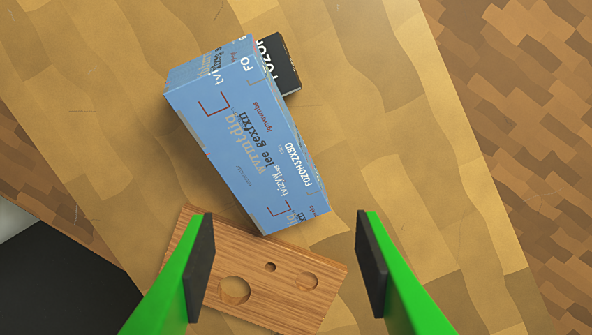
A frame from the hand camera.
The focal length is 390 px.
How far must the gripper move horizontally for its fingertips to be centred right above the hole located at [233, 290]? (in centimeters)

14.3 cm

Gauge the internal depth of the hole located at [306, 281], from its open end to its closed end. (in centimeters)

0.5 cm

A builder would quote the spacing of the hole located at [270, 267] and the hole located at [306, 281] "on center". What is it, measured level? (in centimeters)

3.1 cm

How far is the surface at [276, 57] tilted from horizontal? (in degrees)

0°

